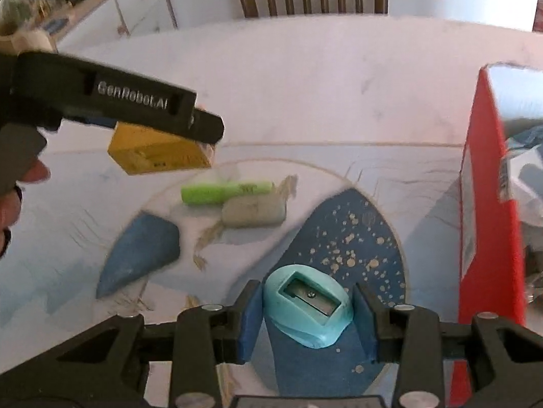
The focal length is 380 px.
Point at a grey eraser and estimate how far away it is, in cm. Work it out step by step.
Position in the image: (254, 210)
Edge pixels: (221, 211), (286, 208)
Apparent span = √((286 − 221)² + (211 − 208)²) = 65 px
Real span ≈ 5.2 cm
Depth = focal length × real span / apparent span = 380 × 5.2 / 65 = 30.4 cm
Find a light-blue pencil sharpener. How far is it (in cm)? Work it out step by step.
Position in the image: (308, 308)
Edge pixels: (267, 277), (343, 330)
Apparent span = √((343 − 267)² + (330 − 277)²) = 93 px
Real span ≈ 3.3 cm
Depth = focal length × real span / apparent span = 380 × 3.3 / 93 = 13.5 cm
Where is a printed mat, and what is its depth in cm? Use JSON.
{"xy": [362, 245], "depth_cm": 27.7}
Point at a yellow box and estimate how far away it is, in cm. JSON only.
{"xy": [157, 157], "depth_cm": 23.6}
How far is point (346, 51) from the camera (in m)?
0.46
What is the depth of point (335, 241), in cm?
28.2
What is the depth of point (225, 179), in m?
0.34
